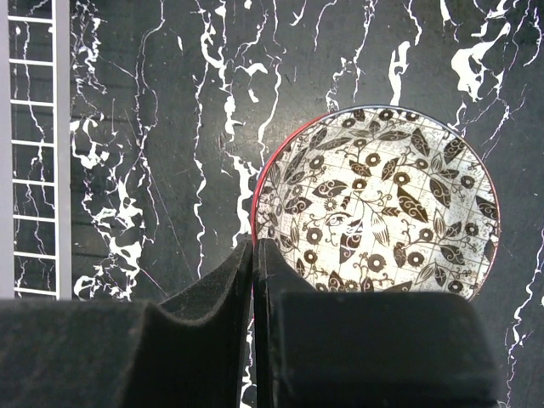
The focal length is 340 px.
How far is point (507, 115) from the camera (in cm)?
25.3
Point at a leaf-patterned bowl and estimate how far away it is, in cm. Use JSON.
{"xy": [375, 200], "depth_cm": 20.1}
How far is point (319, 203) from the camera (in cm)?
20.5
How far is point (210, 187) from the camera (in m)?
0.270
